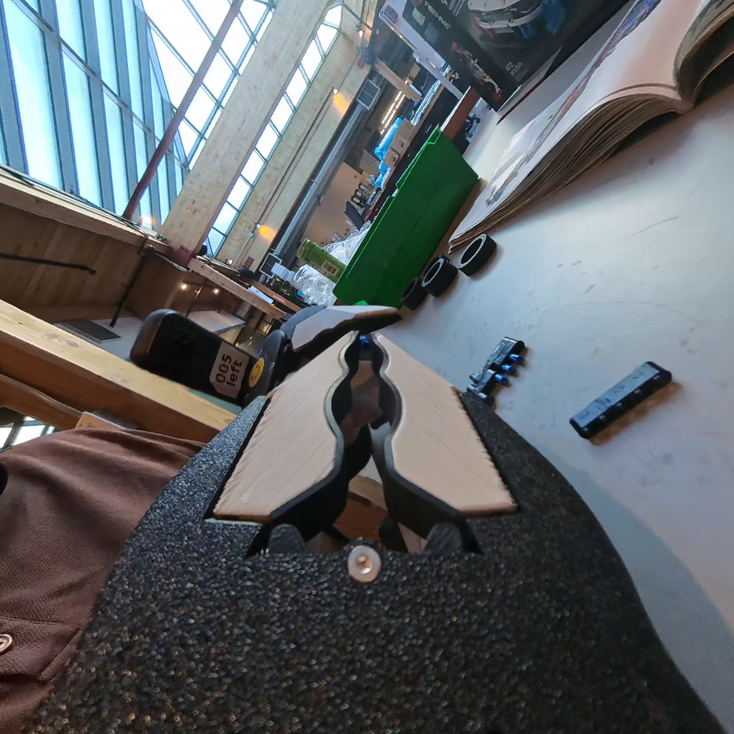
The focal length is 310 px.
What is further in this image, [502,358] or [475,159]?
[475,159]

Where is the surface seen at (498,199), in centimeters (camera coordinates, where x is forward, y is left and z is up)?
(33.2, -14.1, 18.1)

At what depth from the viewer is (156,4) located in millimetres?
4180

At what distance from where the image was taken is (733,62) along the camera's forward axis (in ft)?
0.563

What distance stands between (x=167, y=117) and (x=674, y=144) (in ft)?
22.754

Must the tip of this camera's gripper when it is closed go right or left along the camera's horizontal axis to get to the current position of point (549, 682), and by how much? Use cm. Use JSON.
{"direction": "right", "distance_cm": 2.4}

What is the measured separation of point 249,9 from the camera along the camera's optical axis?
4.777 meters

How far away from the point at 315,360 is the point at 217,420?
93.8 centimetres

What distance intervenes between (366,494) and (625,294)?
3.263ft

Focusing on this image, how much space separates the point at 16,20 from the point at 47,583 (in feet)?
18.759

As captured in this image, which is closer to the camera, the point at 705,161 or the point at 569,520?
the point at 569,520

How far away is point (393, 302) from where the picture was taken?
0.512 metres

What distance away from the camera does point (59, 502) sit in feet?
0.828

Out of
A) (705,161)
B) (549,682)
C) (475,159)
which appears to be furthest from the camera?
(475,159)

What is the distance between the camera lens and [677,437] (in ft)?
0.351

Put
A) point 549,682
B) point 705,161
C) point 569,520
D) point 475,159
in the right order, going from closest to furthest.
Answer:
point 549,682, point 569,520, point 705,161, point 475,159

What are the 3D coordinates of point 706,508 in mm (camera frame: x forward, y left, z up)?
(93, -102, -42)

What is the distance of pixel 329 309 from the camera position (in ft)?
0.668

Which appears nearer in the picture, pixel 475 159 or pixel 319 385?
pixel 319 385

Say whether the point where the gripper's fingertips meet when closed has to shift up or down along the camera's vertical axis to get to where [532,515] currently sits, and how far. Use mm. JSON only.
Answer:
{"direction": "down", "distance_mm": 45}

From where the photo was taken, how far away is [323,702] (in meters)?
0.038

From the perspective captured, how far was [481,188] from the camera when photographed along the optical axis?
475 mm

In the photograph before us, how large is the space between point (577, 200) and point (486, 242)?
0.087 metres

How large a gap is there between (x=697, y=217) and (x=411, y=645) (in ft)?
0.684

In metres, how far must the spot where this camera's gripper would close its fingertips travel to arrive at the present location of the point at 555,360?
0.108

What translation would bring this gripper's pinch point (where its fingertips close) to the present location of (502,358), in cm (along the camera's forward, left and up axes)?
(4.9, -8.9, -0.8)

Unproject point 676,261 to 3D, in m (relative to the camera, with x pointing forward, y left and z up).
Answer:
(0.141, -0.142, 0.048)
